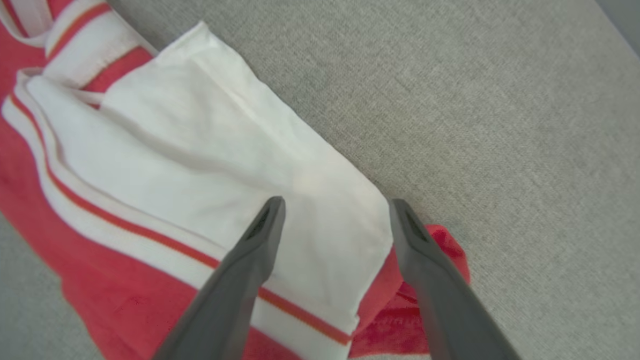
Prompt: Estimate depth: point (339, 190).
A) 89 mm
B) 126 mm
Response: B

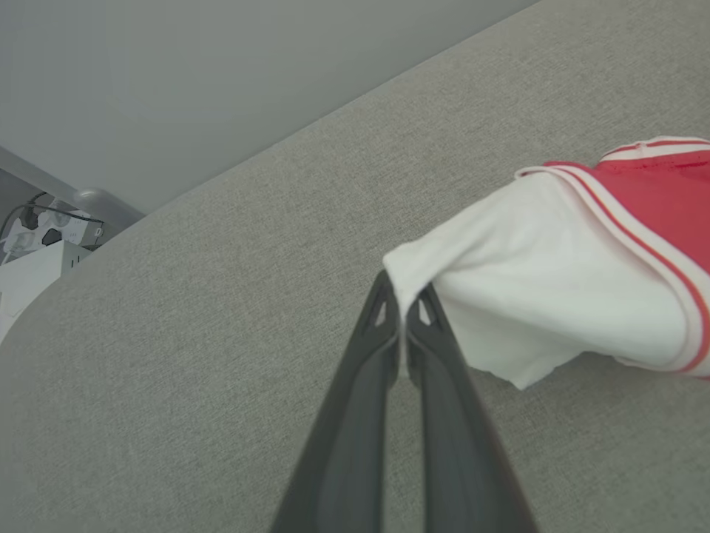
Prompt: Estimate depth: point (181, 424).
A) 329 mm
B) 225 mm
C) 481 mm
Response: B

